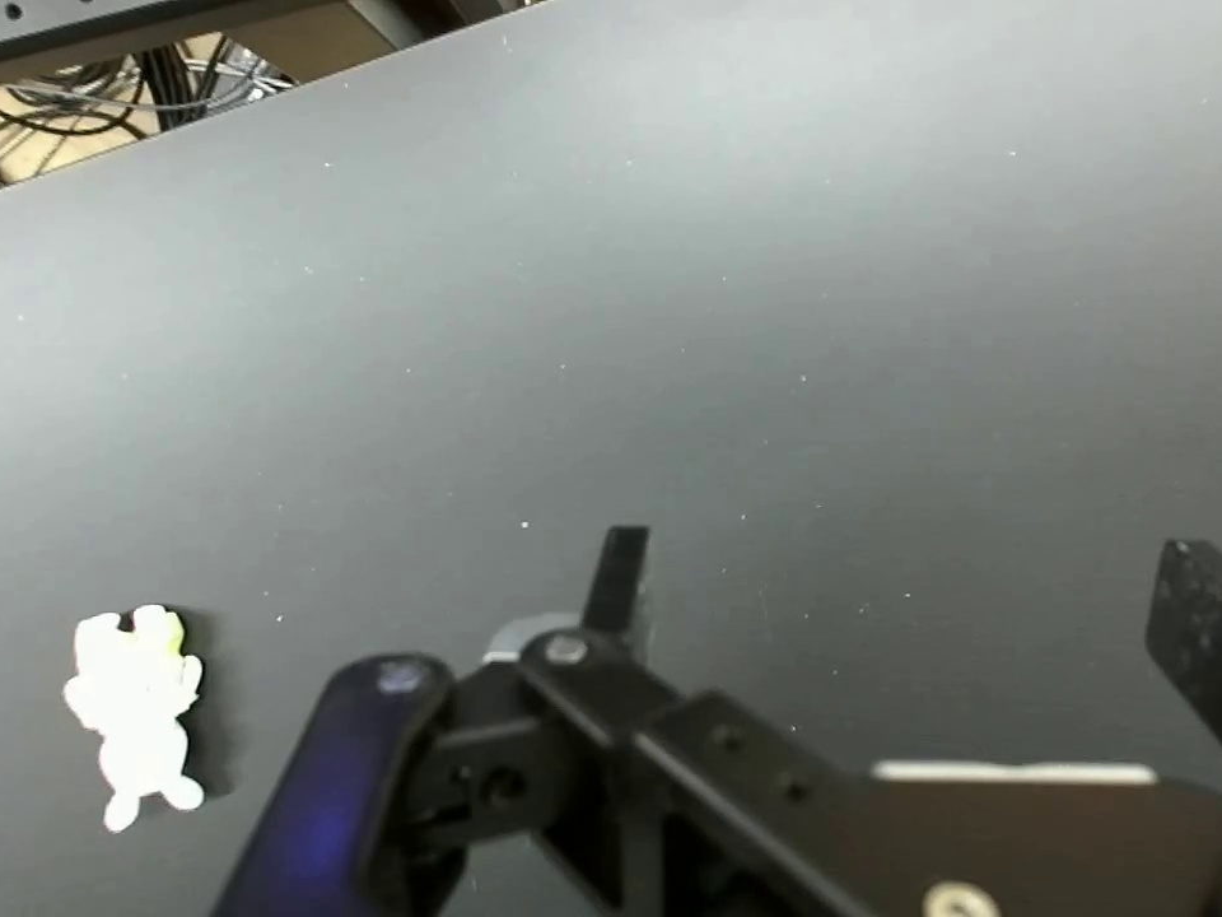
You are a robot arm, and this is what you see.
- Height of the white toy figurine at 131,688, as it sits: 2.6 cm
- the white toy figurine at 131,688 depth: 41.0 cm
